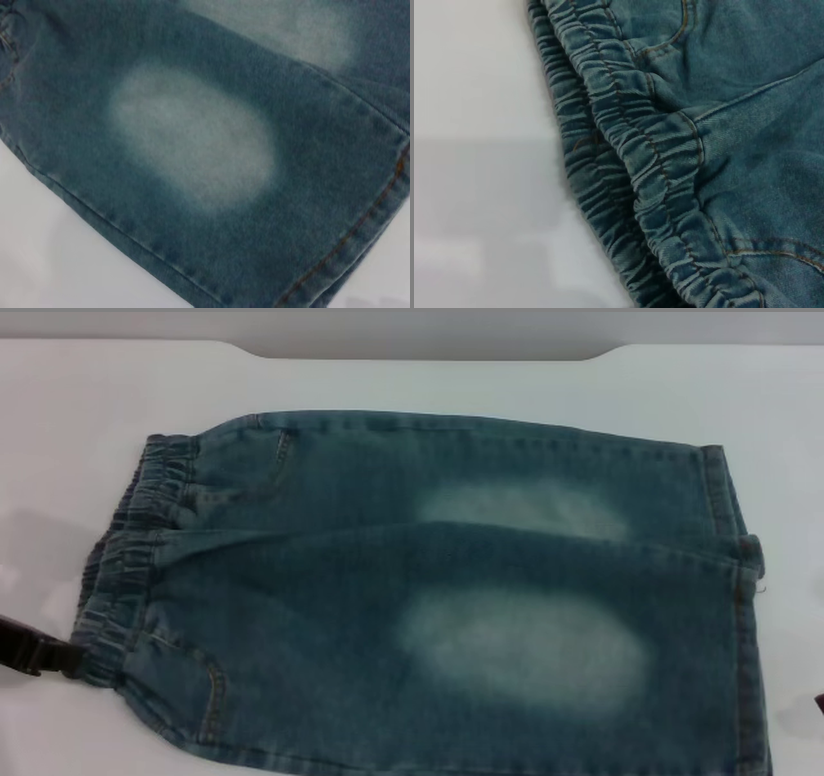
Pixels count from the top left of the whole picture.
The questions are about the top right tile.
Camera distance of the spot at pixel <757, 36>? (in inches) 11.1
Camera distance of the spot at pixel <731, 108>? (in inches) 9.3
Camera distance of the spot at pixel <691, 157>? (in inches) 8.1
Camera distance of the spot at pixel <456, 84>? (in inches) 8.7
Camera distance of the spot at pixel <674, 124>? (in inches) 8.3
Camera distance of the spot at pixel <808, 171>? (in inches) 9.4
